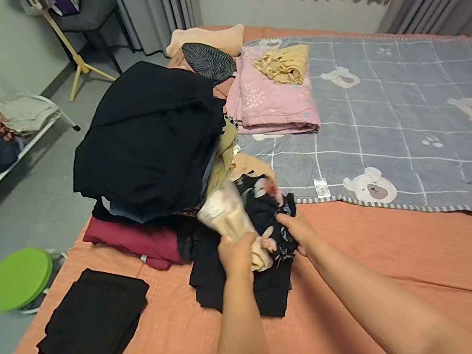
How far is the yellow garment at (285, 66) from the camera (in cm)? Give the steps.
Endpoints: (253, 63), (308, 63)
Actual span: about 22.7 cm
Span in pixels = 308 - 253 = 55 px
Focal length: about 220 px
Depth = focal length * actual span / span in pixels = 220 * 22.7 / 55 = 90.8 cm
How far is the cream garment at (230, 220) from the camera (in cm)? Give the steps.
Endpoints: (218, 188), (260, 271)
Actual span: about 20.2 cm
Span in pixels = sqrt((260 - 218)^2 + (271 - 188)^2) = 93 px
Depth = focal length * actual span / span in pixels = 220 * 20.2 / 93 = 47.8 cm
